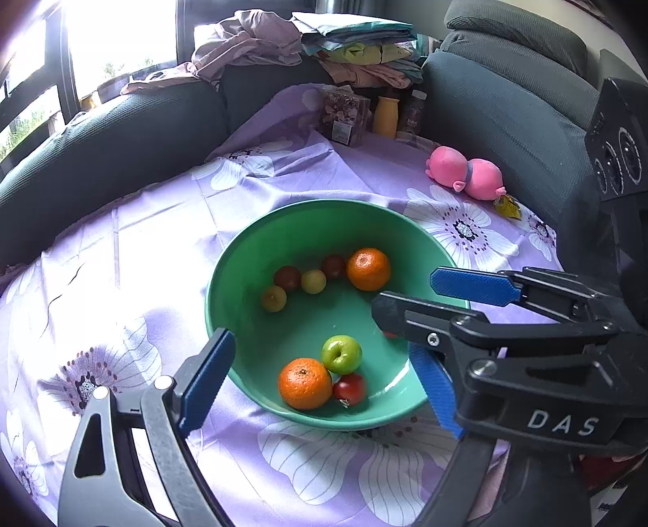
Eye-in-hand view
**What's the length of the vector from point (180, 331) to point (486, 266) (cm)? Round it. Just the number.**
40

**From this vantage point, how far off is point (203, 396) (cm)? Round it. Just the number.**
7

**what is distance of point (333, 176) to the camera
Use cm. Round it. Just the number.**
41

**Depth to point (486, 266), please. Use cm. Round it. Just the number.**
32

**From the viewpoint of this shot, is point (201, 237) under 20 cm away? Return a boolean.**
false

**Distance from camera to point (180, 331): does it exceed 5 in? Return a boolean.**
true

